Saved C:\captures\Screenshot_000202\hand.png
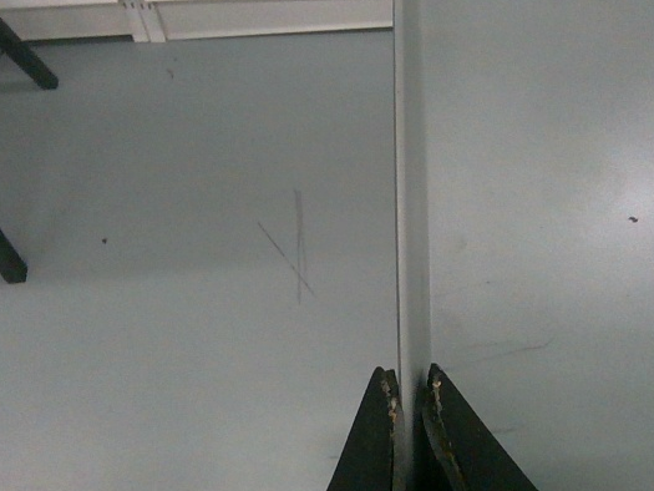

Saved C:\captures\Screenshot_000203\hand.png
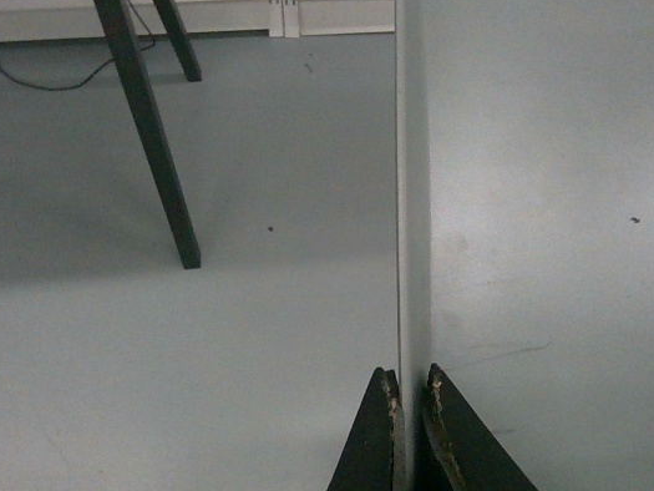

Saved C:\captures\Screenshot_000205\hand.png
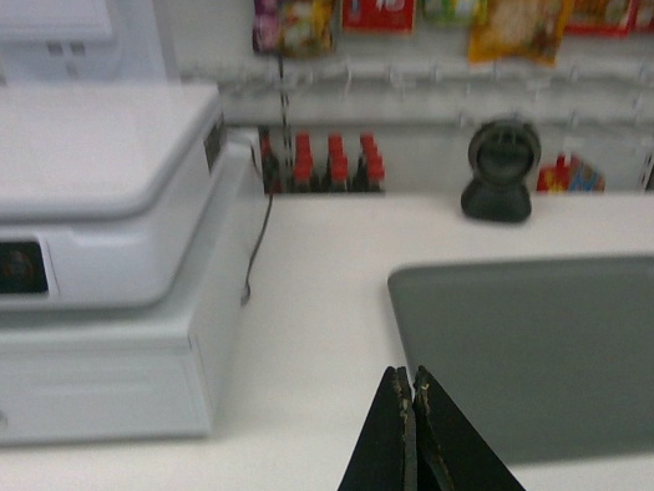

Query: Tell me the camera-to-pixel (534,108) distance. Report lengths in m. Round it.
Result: About 1.11 meters.
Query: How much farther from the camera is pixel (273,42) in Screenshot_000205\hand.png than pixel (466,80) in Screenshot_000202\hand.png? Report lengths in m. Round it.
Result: 0.89 meters.
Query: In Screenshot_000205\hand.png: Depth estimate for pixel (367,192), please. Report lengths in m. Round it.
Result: About 0.94 meters.
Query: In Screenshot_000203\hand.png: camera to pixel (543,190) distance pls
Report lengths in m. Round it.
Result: About 0.12 meters.
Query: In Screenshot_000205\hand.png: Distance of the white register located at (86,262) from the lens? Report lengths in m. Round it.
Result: About 0.30 meters.
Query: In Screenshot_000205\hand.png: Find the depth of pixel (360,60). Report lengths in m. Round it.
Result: About 1.07 meters.
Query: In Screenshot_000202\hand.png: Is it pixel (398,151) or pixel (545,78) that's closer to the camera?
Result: Pixel (398,151).
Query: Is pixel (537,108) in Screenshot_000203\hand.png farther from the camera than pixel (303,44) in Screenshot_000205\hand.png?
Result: No.
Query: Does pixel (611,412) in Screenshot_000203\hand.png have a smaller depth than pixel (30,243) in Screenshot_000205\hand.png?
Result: Yes.
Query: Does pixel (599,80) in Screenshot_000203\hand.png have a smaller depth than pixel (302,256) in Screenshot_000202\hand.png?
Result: Yes.
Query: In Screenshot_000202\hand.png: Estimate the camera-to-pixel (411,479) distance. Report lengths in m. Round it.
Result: About 0.09 meters.
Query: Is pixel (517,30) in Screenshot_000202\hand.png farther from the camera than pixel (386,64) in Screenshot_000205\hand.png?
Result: No.
